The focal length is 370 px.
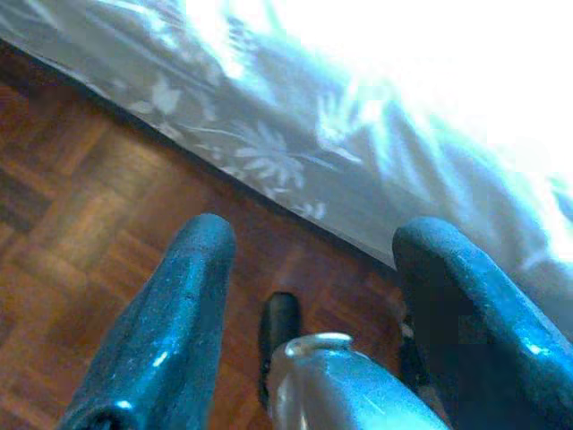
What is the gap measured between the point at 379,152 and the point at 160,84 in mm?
201

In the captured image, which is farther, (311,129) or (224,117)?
(224,117)

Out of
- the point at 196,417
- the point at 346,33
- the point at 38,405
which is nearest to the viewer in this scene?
the point at 196,417

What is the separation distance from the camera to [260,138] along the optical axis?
320 mm

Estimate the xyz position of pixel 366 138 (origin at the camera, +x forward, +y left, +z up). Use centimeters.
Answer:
(26.5, -5.8, 5.7)

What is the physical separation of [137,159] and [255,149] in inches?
15.87

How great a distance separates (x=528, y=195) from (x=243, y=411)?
0.60 m

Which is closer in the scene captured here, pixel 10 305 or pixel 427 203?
pixel 427 203

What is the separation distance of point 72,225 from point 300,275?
0.42 metres

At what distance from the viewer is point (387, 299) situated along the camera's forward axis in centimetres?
67.6

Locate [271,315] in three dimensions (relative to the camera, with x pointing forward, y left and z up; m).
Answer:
(0.634, 0.028, -0.175)

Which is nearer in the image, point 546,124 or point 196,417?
point 196,417

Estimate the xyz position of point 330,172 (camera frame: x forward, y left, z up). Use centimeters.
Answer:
(30.8, -3.7, 3.7)

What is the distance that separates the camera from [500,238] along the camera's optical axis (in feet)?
0.88

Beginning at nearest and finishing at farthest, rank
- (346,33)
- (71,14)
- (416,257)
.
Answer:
(416,257), (346,33), (71,14)

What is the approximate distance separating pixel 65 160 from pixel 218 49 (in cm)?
52.6

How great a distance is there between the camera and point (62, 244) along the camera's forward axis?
64.4cm

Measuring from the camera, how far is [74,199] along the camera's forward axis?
652mm

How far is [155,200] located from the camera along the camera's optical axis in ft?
2.16

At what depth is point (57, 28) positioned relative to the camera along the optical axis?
31.3cm

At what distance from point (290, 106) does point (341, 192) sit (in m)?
0.10

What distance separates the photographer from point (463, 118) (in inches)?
9.97

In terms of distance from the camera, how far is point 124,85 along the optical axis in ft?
1.15
